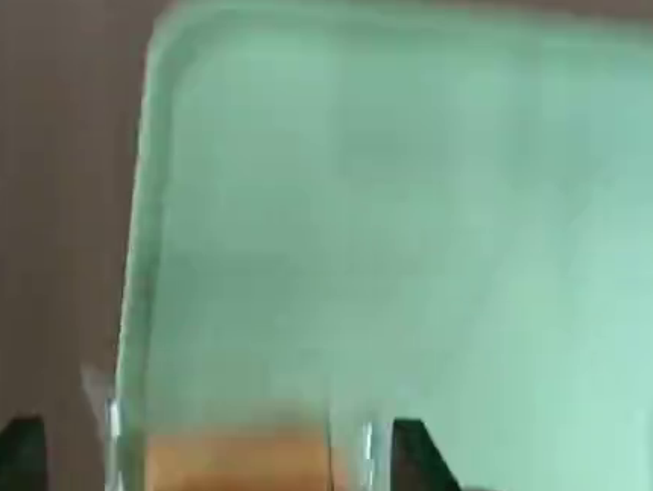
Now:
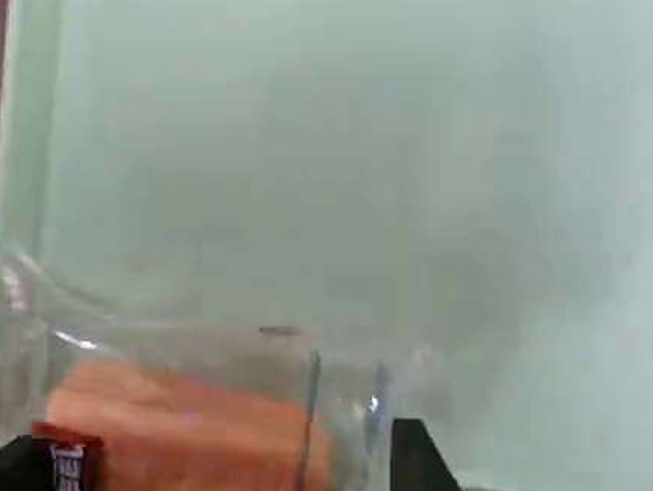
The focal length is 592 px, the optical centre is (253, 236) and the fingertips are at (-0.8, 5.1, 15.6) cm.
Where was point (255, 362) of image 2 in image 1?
[284, 414]
